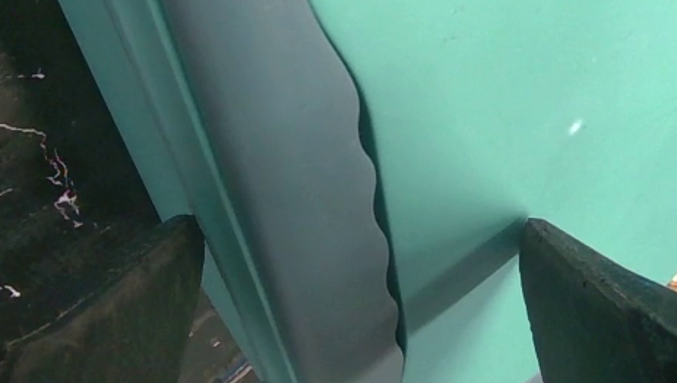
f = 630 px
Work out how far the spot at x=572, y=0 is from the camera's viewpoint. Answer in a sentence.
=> Judging by eye, the spot at x=572, y=0 is 4.9in from the camera.
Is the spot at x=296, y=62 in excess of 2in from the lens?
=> yes
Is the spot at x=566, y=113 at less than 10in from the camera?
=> yes
